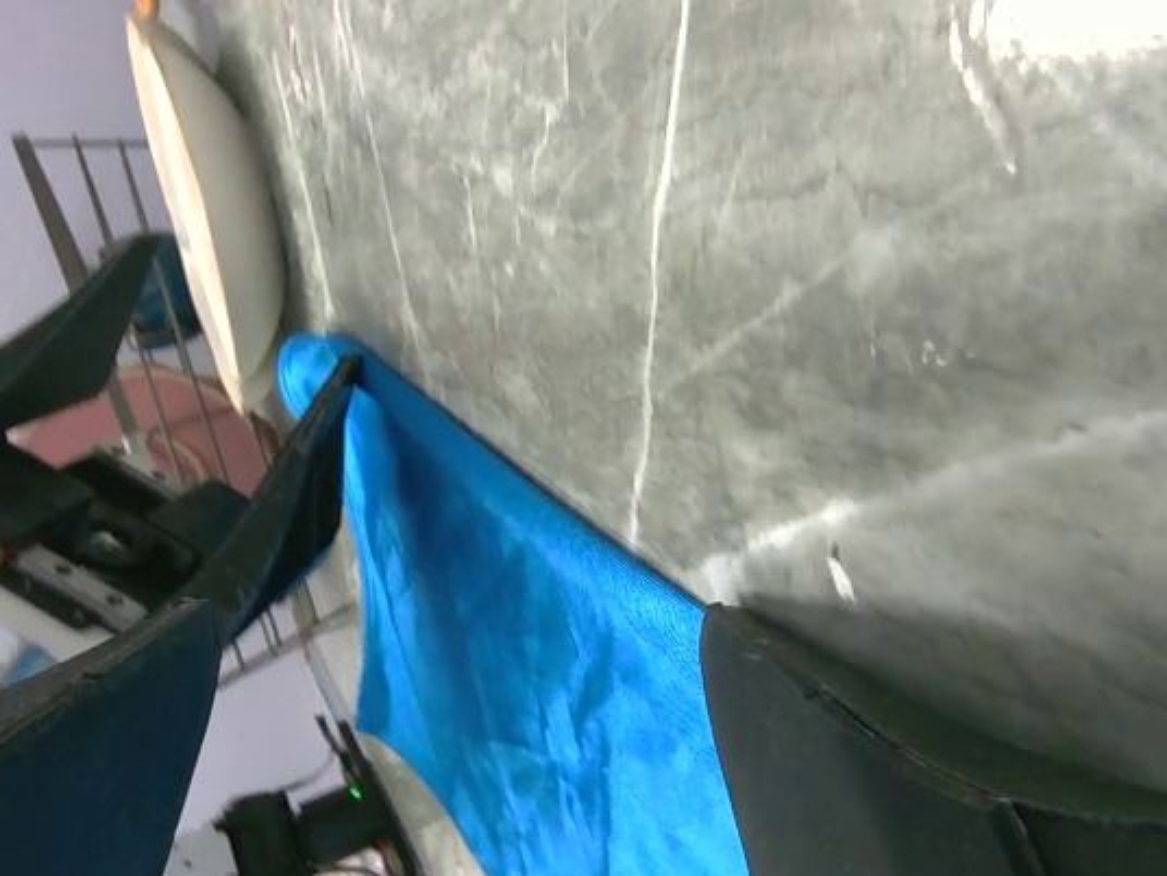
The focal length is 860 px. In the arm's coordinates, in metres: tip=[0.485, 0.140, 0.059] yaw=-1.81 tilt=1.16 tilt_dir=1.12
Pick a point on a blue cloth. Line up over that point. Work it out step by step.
Blue cloth: at (536, 676)
Where the gripper would land: (669, 556)
Gap right in the image ≈ -0.043 m
Gap up in the image ≈ -0.078 m
Image right, in the arm's axes = (cos(yaw), sin(yaw)) = (cos(-1.81), sin(-1.81)) = (-0.237, -0.972)
Image up, in the arm's axes = (-sin(yaw), cos(yaw)) = (0.972, -0.237)
Move = gap right × image right + gap up × image up = -0.043 × (-0.237, -0.972) + (-0.078) × (0.972, -0.237) = (-0.066, 0.060) m
Goal = tip + move = (0.485, 0.140) + (-0.066, 0.060) = (0.419, 0.200) m
Distance to move = √((-0.066)² + 0.060²) = 0.089 m
Already lined up (within 0.02 m)? 0.089 ≥ 0.02, so no
